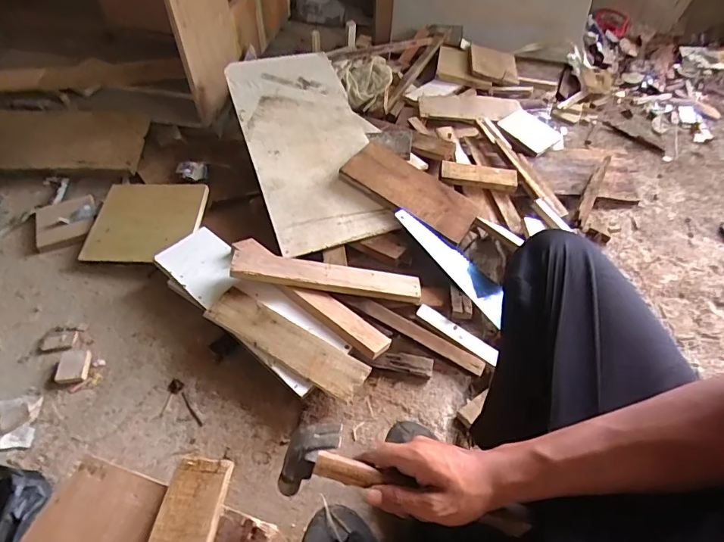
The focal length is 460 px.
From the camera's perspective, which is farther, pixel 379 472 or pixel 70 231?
pixel 70 231

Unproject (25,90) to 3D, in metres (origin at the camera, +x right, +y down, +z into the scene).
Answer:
(-0.879, -0.472, 1.196)

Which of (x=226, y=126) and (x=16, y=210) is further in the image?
(x=226, y=126)

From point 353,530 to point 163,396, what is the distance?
37.8cm

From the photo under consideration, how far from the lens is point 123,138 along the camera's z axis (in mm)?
1101

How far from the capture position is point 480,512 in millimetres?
401

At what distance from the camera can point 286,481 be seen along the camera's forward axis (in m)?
0.426

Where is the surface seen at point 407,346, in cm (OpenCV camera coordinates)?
(7.9, 13.3, 80.6)

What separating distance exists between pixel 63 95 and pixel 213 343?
0.875 m

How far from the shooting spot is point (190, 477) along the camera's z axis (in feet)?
1.476

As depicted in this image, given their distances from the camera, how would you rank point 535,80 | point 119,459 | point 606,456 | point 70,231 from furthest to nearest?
point 535,80 > point 70,231 > point 119,459 > point 606,456

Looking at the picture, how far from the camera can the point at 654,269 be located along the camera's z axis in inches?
38.82

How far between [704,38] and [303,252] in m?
1.590

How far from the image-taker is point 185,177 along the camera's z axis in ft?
3.390

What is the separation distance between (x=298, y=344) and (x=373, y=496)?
1.174ft

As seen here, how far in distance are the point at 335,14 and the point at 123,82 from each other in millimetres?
784

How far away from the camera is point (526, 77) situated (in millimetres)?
1368

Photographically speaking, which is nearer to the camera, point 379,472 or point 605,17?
point 379,472

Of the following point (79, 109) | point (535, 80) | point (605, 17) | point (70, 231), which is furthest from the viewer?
point (605, 17)

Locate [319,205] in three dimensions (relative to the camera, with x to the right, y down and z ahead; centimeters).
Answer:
(-8.6, -13.5, 94.2)

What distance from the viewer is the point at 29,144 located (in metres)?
1.124

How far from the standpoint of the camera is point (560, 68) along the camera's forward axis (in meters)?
1.438

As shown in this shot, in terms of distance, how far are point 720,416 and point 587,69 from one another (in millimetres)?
1326
